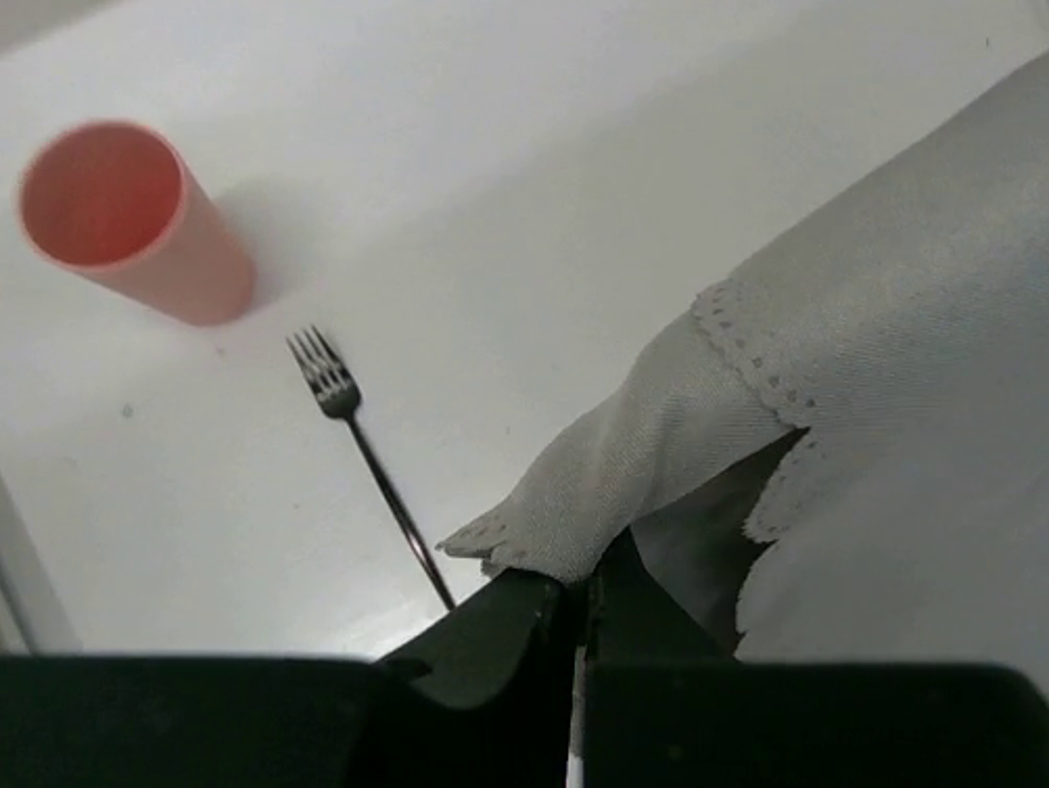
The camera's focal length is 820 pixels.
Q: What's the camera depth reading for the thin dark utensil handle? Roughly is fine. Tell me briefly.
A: It's roughly 522 mm from the lens.
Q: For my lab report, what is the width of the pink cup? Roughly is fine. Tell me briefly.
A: About 80 mm.
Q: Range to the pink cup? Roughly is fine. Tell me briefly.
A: I'd say 470 mm.
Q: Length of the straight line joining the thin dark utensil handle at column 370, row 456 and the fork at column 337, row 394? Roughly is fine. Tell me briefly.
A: Around 47 mm.
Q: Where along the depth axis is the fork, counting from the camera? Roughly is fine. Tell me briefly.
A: That's 527 mm.
